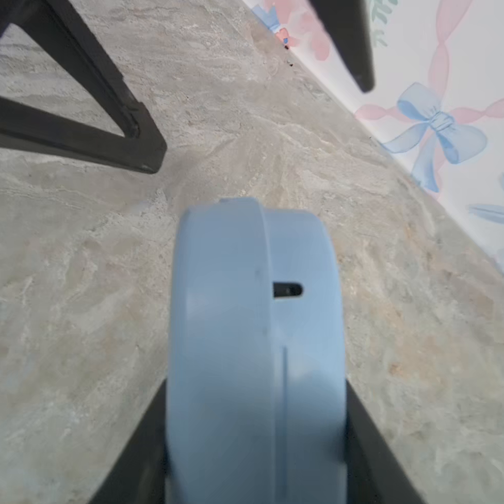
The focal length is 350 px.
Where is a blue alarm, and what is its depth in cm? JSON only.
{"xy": [255, 320], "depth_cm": 7.4}
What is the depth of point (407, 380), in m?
0.373
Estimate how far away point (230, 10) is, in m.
0.519
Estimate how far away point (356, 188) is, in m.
0.478
